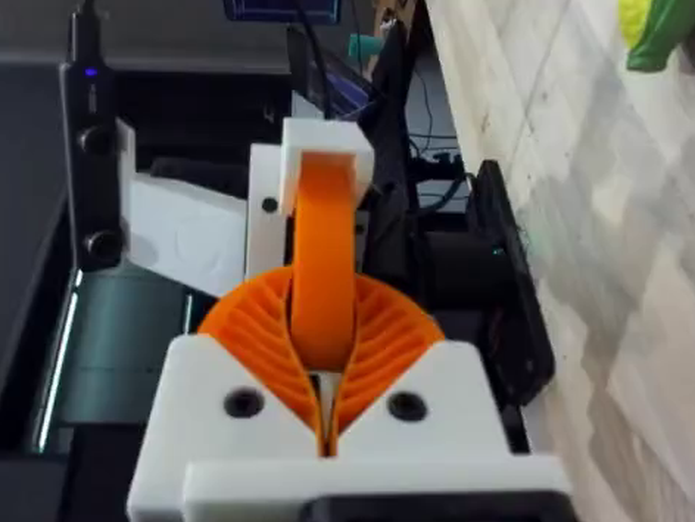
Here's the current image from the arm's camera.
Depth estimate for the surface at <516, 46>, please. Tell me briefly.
Roughly 42.7cm from the viewpoint.
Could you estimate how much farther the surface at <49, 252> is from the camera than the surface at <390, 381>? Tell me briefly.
Around 263.3cm, I think.
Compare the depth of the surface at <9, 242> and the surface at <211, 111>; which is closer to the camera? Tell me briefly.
The surface at <9, 242> sits closer.
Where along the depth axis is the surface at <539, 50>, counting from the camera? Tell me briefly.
Depth: 38.8cm.
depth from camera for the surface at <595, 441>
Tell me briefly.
I'd estimate 31.9cm.
